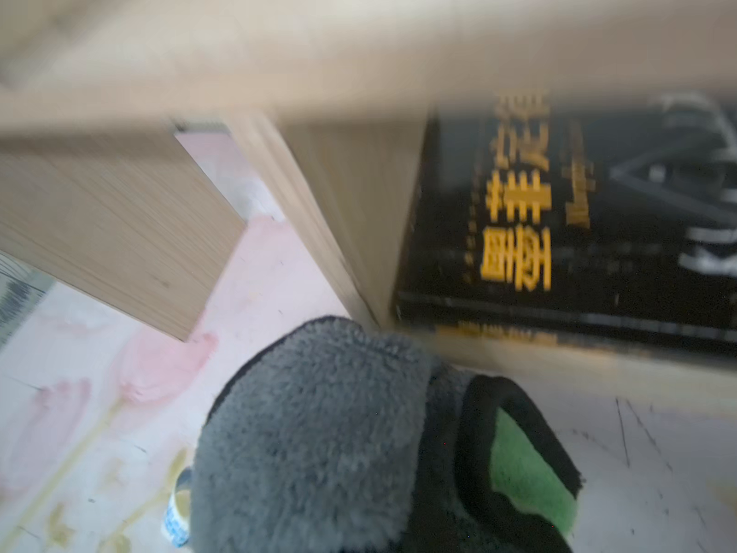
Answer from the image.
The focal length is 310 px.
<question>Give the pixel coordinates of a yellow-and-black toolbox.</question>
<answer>Can't see any yellow-and-black toolbox</answer>
